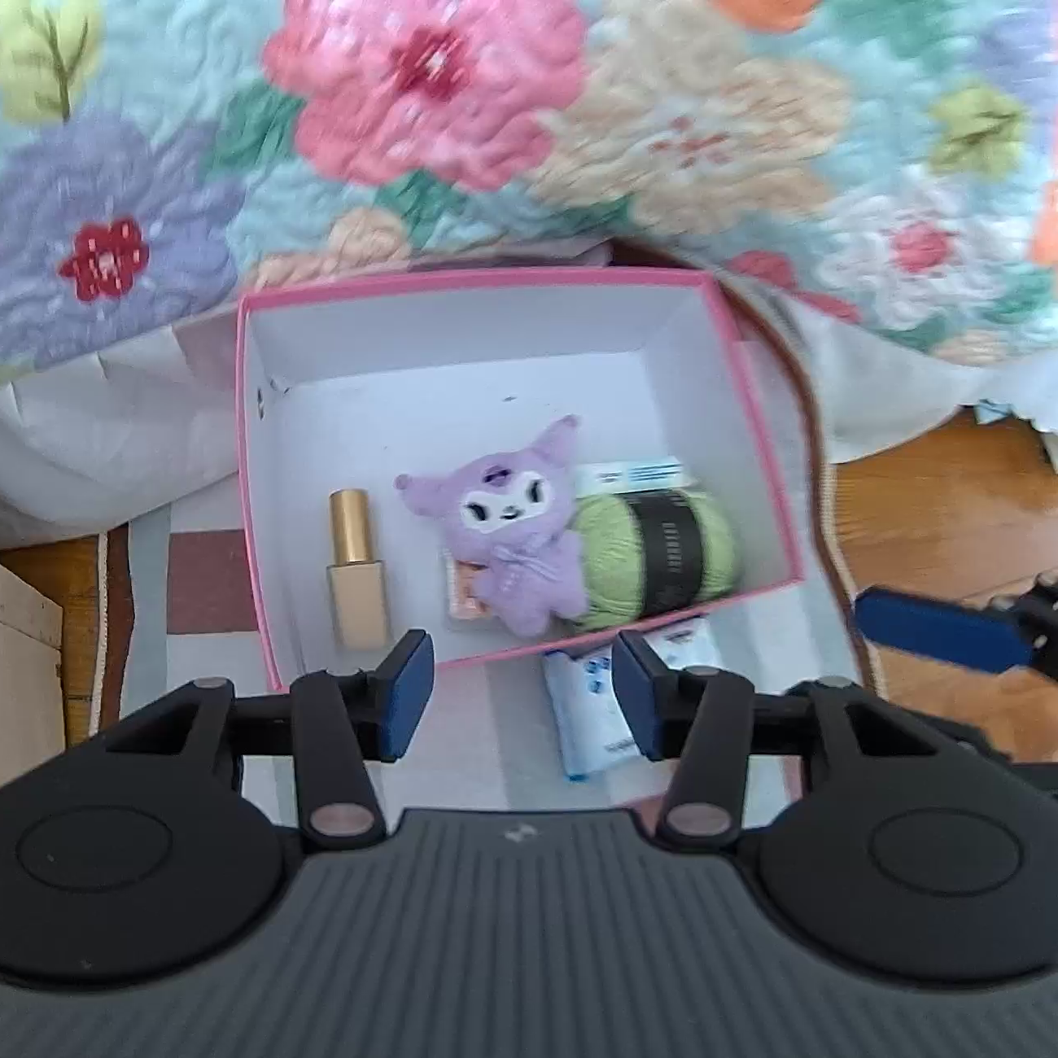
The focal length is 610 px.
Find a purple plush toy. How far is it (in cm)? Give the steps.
Pixel: (504, 512)
Endpoints: (487, 455), (547, 626)
Apparent size = √((547 - 487)² + (626 - 455)²) = 181 px
True size ≈ 10.1 cm
Distance from the camera = focal length × true size / apparent size = 610 × 10.1 / 181 = 34.0 cm
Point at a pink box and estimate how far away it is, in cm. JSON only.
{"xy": [369, 380], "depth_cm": 40.9}
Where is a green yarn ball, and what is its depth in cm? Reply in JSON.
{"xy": [603, 519], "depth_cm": 34.6}
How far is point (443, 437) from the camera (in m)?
0.410
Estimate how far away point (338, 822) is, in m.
0.060
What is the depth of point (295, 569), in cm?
36.0
